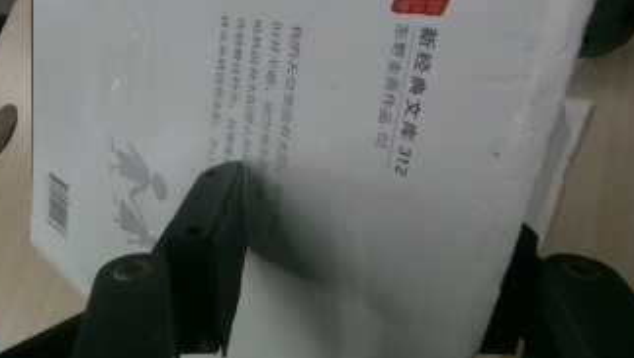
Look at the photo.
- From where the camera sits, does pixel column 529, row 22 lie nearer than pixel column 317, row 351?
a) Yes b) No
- a
